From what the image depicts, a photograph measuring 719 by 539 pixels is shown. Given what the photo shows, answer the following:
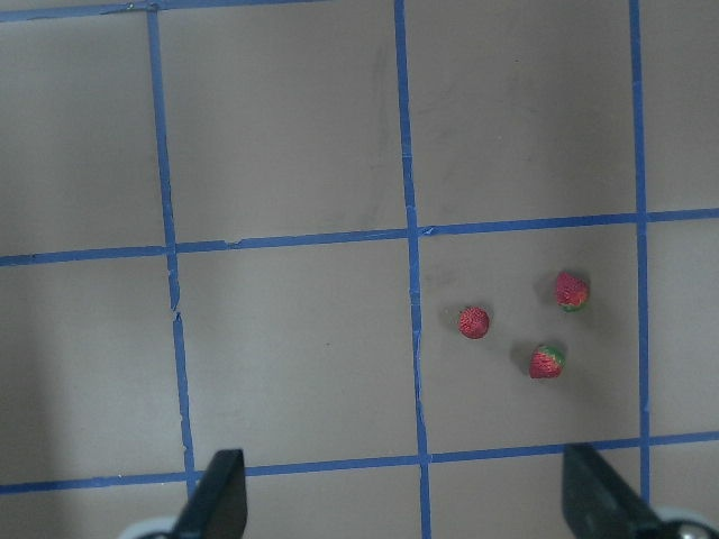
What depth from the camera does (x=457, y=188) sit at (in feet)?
1.72

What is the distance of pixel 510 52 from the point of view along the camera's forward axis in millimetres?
516

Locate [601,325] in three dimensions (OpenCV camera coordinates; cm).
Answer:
(25.0, 5.6, 54.1)

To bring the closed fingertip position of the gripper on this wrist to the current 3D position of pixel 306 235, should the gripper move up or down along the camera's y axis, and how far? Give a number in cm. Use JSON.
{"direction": "up", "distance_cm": 9.4}

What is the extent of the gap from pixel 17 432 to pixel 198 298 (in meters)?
0.24

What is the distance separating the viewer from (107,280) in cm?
52.5

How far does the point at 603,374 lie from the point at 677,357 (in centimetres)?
8.0

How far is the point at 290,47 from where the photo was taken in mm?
511

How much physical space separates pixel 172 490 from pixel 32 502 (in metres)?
0.15

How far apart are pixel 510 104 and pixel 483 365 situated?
0.871ft

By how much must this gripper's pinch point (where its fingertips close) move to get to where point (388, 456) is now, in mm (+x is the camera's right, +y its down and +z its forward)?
(16, 136, 385)

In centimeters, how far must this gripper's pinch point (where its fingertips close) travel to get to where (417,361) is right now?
38.3

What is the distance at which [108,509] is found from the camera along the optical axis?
543mm

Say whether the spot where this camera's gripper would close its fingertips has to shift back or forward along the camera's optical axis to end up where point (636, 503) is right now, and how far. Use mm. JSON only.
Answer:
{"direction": "back", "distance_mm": 47}

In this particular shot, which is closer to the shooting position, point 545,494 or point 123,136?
point 123,136

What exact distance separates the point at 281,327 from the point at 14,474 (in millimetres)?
319

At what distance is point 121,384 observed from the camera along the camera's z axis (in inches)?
20.99

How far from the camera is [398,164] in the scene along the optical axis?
52.2 cm

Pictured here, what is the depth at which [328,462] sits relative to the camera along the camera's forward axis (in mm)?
545

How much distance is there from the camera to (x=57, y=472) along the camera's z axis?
53.9cm

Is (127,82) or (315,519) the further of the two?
(315,519)

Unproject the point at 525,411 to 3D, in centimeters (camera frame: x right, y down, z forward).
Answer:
(17.2, 14.7, 54.6)

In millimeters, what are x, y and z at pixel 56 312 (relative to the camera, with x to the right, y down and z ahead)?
(-307, 42, 526)

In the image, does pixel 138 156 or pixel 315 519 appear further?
pixel 315 519

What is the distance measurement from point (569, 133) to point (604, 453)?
337mm
